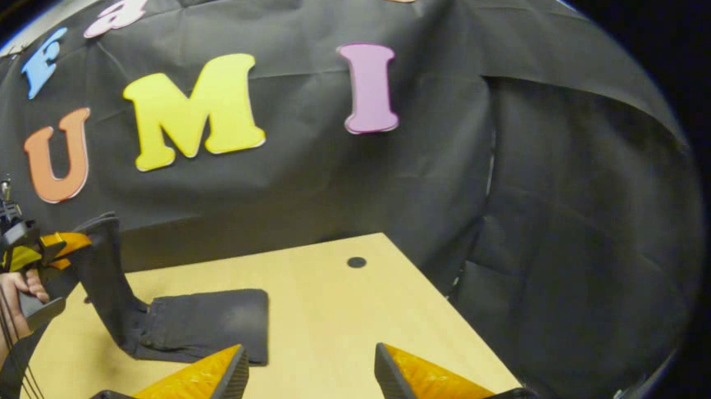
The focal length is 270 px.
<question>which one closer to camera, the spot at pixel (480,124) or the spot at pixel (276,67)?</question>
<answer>spot at pixel (276,67)</answer>
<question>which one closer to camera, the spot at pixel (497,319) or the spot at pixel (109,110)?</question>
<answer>spot at pixel (109,110)</answer>
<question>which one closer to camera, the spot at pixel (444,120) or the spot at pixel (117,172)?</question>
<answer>spot at pixel (117,172)</answer>
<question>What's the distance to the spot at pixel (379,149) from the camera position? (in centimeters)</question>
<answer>30.1</answer>
